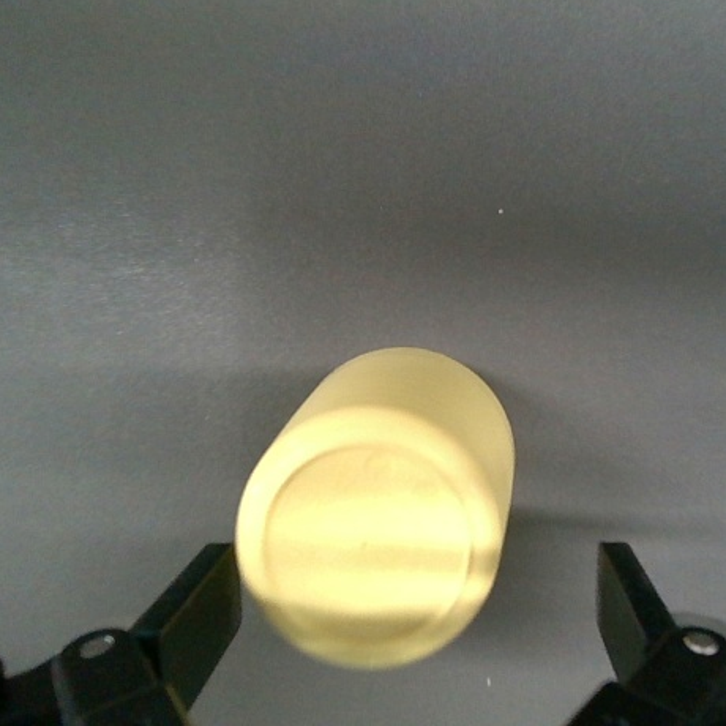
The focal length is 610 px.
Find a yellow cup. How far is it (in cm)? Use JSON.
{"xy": [370, 535], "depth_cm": 12.4}
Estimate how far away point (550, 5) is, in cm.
20.7
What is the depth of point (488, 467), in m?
0.139
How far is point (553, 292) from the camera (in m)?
0.212
